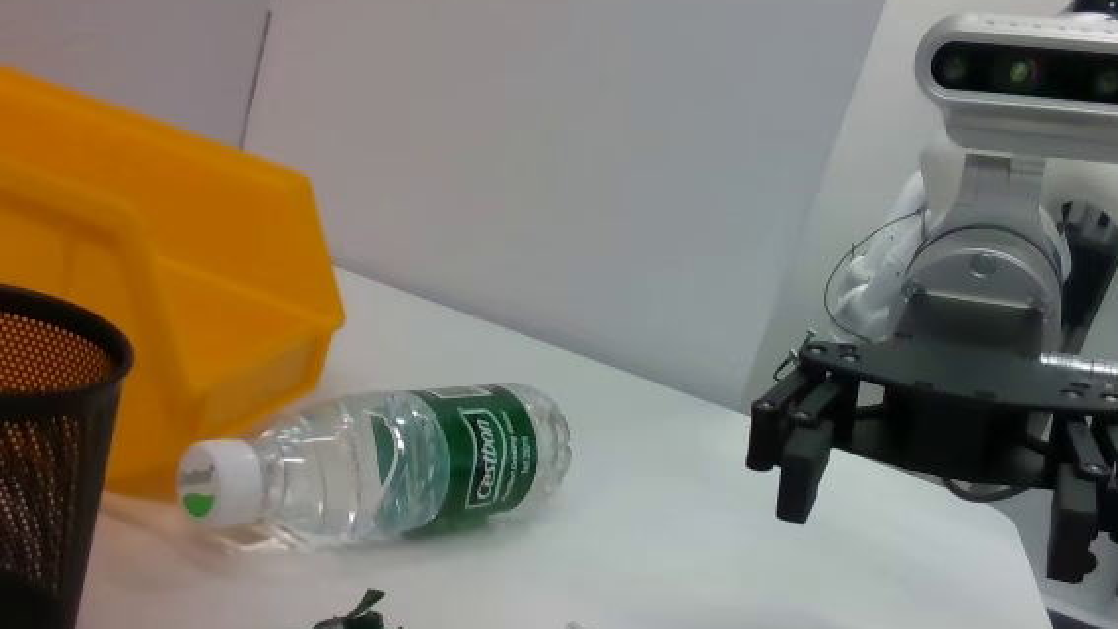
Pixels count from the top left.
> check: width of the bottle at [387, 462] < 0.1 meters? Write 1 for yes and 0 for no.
1
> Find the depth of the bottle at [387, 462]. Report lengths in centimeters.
47.9 centimeters.
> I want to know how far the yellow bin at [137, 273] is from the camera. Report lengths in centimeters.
43.4 centimeters.
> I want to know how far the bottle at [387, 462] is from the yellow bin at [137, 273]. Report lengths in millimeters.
117 millimeters.
